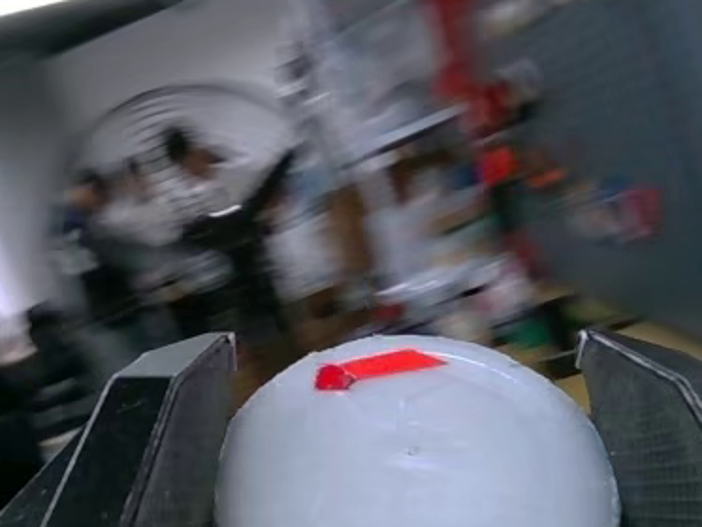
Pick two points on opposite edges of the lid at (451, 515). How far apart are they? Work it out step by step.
Real size: about 4.4 cm
Edge pixels: (215, 515), (620, 515)
Size in the image = 620 - 215 = 405 px
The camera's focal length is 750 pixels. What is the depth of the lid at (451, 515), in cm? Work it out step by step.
Distance from the camera = focal length * real size / size in the image = 750 * 4.4 / 405 = 8.1 cm
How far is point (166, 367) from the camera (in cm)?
8.1
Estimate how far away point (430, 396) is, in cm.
9.4
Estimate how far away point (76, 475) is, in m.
0.064
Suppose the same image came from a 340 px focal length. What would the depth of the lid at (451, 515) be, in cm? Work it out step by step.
Distance from the camera = focal length * real size / size in the image = 340 * 4.4 / 405 = 3.7 cm
